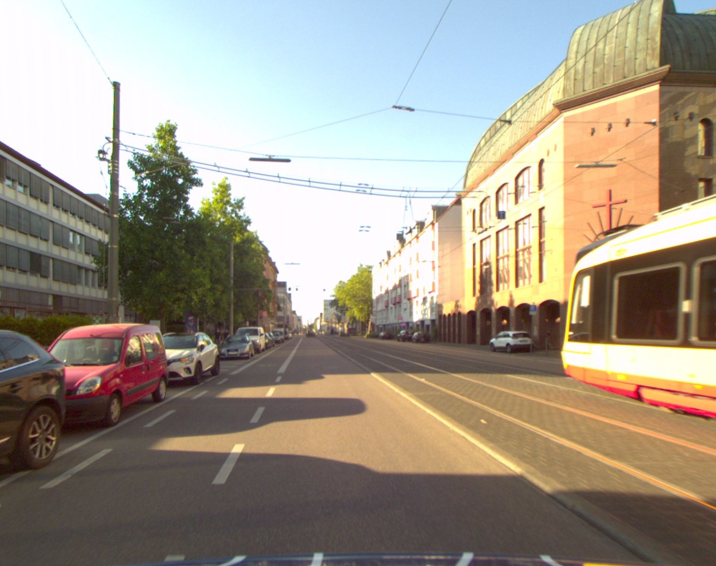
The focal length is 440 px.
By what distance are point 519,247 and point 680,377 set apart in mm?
31889

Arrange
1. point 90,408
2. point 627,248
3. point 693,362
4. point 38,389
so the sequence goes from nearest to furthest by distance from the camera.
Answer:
point 38,389 → point 90,408 → point 693,362 → point 627,248

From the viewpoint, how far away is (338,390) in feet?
37.0

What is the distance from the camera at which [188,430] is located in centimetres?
716

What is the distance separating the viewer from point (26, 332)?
2005 centimetres

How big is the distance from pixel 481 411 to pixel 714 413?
3.28 m

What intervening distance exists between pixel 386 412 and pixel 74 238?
149 ft

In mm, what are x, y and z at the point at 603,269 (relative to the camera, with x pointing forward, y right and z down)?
(9433, 4830, -202)

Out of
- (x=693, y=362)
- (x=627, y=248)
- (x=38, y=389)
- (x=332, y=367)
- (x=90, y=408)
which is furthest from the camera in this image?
(x=332, y=367)

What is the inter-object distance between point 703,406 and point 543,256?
28.6 meters

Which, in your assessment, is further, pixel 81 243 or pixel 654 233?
pixel 81 243

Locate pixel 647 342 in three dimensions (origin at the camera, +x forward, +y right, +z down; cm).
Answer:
(777, 476, 103)

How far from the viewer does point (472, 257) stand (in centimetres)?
4723

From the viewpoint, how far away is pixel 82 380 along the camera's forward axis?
6.80 m

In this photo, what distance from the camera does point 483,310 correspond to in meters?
44.5

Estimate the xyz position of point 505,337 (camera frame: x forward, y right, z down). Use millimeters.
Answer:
(33770, 10754, 4210)

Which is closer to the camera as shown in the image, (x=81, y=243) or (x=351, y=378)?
(x=351, y=378)

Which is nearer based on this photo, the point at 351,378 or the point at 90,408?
the point at 90,408

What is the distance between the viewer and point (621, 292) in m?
8.82

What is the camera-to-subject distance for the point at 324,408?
28.9ft

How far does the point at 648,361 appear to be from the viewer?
7748 millimetres

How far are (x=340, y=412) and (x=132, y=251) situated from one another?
21274 mm

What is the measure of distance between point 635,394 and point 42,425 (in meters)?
9.20
